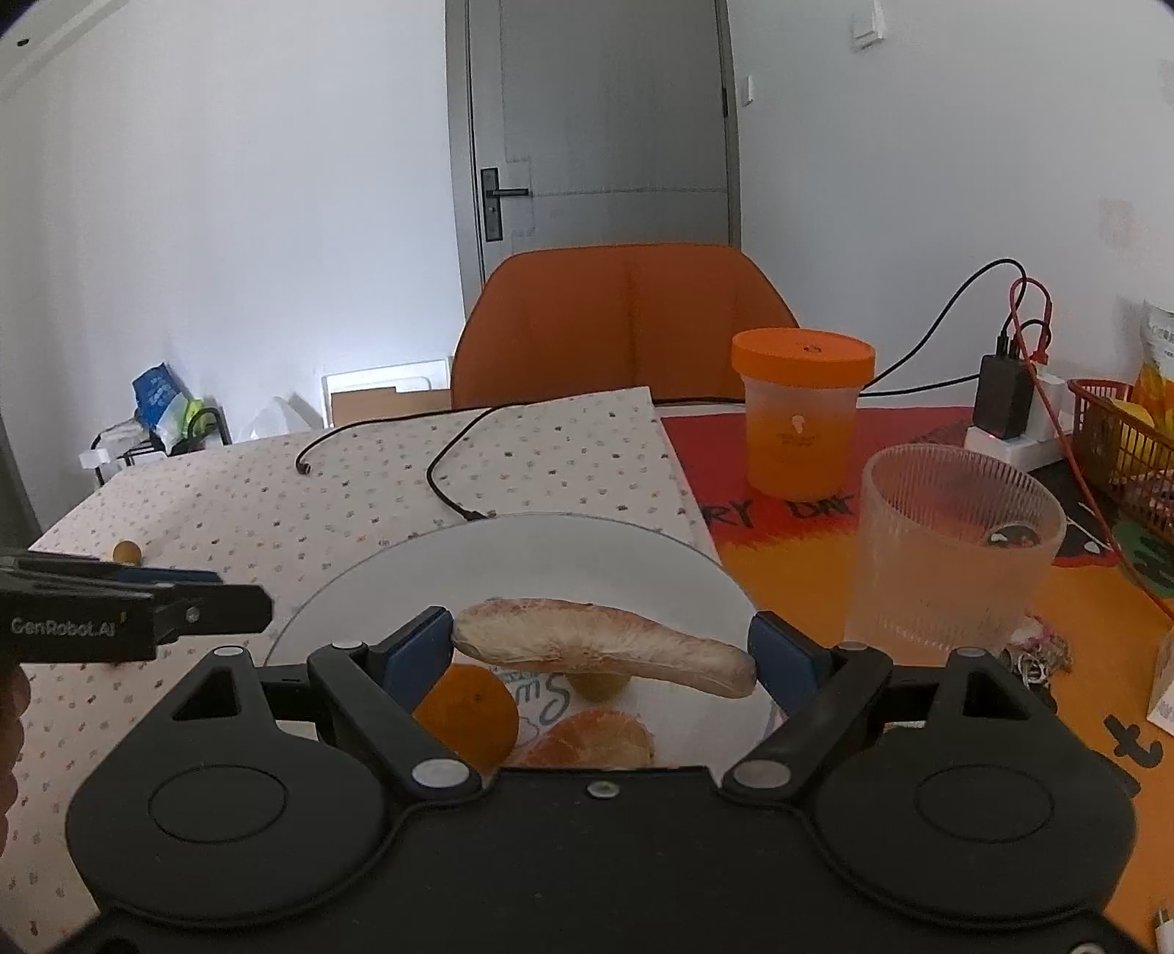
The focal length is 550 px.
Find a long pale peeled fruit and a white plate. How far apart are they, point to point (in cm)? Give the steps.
Long pale peeled fruit: at (515, 634), depth ≈ 11.7 cm
White plate: at (617, 564), depth ≈ 26.0 cm
Gap across the image ≈ 2.6 cm
Depth gap = 26.0 - 11.7 = 14.3 cm
Total distance = sqrt(gap across the image^2 + depth gap^2) = sqrt(2.6^2 + 14.3^2) = 14.5 cm
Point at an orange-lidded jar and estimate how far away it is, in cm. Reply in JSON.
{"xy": [805, 379], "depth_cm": 31.7}
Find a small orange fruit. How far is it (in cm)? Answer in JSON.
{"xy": [467, 710], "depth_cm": 17.2}
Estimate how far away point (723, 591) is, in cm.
22.2
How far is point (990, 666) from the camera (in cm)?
7.2
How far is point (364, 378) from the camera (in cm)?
163.9
